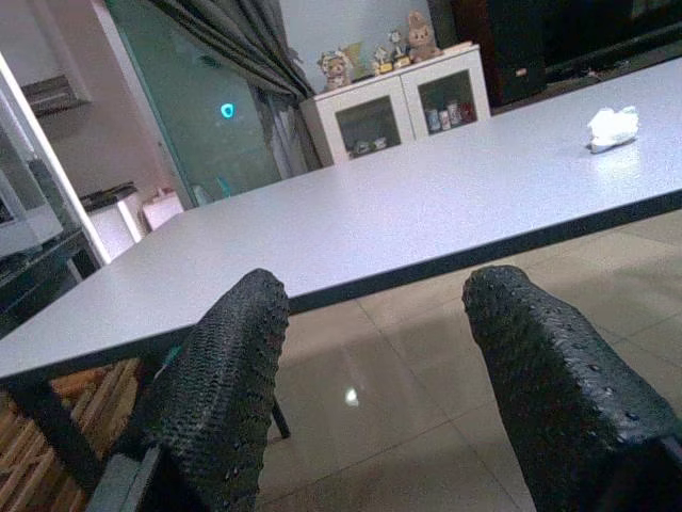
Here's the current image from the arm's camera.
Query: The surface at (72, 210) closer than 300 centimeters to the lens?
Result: Yes.
